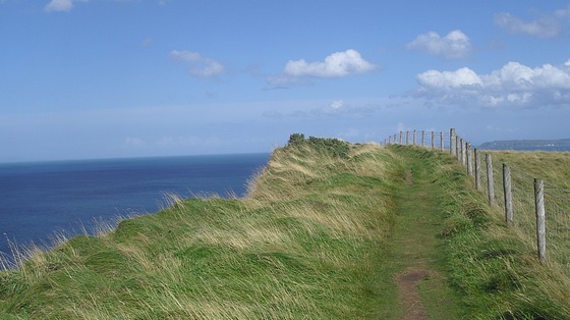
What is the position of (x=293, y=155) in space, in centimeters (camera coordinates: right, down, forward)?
(47, -25, 3144)

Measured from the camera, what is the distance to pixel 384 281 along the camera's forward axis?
9.85m

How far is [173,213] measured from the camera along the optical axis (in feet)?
54.7

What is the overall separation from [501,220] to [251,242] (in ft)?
20.5

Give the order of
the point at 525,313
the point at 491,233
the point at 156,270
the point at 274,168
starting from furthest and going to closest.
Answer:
the point at 274,168
the point at 491,233
the point at 156,270
the point at 525,313

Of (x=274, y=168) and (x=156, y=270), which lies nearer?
(x=156, y=270)

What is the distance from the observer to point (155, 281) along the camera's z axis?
8.42 metres

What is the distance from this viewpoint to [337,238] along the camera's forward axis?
1171cm

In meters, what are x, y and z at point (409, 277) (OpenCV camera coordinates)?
(2.19, 2.07, 10.04)

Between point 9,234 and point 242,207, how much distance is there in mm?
30745

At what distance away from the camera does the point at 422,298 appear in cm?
893

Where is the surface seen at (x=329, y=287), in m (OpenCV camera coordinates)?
(0.69, 2.00, 8.95)

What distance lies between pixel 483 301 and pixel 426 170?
64.2 ft

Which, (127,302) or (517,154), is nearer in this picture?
(127,302)

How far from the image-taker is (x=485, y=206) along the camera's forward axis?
14.9 meters

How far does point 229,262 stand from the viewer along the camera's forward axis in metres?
9.56

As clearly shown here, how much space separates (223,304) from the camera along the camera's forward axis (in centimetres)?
768

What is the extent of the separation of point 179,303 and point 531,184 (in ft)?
61.2

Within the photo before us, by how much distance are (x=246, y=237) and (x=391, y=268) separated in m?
2.82

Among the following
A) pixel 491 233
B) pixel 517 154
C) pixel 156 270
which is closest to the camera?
pixel 156 270

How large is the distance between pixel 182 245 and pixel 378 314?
4.64 meters

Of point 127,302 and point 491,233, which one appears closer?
point 127,302

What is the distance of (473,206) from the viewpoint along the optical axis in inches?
586
